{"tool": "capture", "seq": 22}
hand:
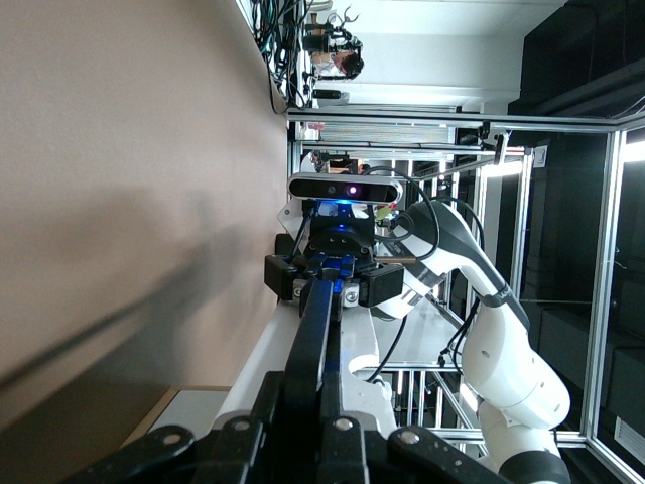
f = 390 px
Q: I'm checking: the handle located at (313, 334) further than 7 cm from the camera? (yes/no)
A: yes
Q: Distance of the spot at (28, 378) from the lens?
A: roughly 21.5 cm
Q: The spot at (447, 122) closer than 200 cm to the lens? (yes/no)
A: yes
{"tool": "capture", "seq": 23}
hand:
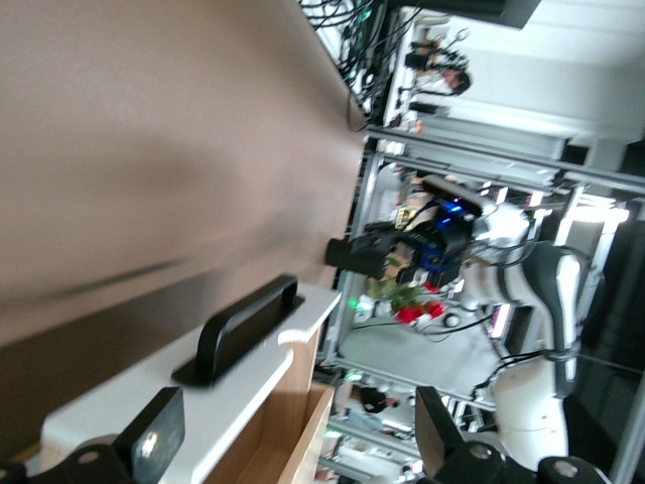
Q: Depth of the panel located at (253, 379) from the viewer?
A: roughly 28.7 cm
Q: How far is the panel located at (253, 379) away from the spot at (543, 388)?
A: roughly 55.3 cm
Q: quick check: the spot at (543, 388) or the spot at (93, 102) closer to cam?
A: the spot at (93, 102)
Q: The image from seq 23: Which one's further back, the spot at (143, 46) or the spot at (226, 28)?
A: the spot at (226, 28)
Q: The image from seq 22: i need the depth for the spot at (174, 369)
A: roughly 42.1 cm
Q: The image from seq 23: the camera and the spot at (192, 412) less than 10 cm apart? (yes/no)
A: no
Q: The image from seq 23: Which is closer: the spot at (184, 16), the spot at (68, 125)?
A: the spot at (68, 125)
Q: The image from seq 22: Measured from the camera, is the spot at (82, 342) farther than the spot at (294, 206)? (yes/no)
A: no
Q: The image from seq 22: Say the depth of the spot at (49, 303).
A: roughly 23.0 cm
